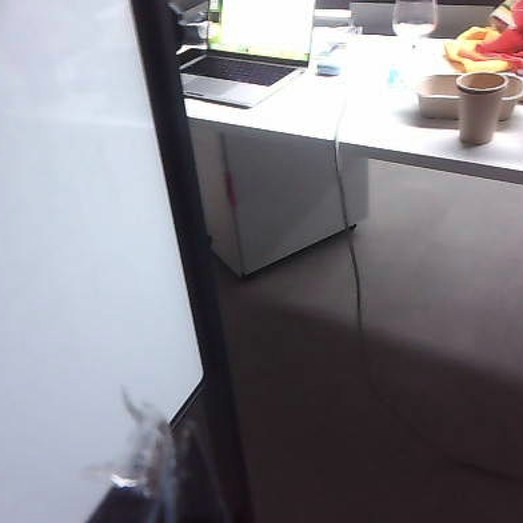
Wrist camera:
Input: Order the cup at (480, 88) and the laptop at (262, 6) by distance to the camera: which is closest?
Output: The cup.
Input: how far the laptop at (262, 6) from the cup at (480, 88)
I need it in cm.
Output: 64.3 cm.
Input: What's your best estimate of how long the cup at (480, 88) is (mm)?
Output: 115 mm.
